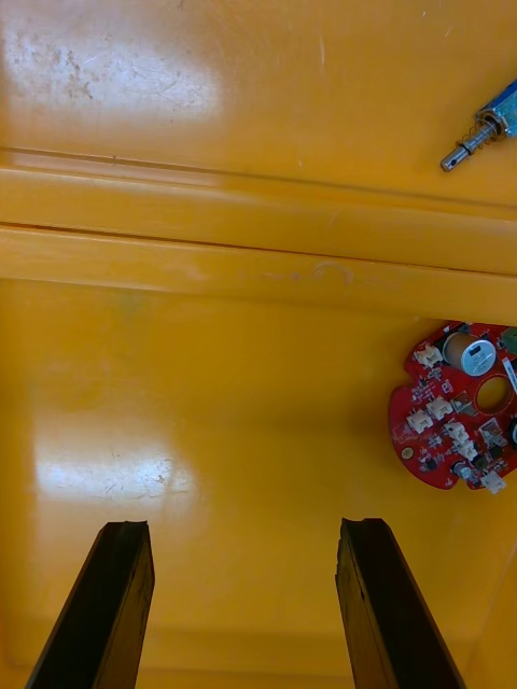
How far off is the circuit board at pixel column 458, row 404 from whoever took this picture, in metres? About 0.198 metres.
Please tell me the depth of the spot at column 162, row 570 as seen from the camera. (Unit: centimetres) Close to 24.5 centimetres.
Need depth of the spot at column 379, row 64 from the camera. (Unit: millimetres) 161 millimetres.
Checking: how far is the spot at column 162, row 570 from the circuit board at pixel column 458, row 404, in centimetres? Looks like 18.8 centimetres.
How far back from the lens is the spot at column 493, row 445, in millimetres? Close to 207 millimetres.
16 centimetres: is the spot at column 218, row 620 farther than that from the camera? yes
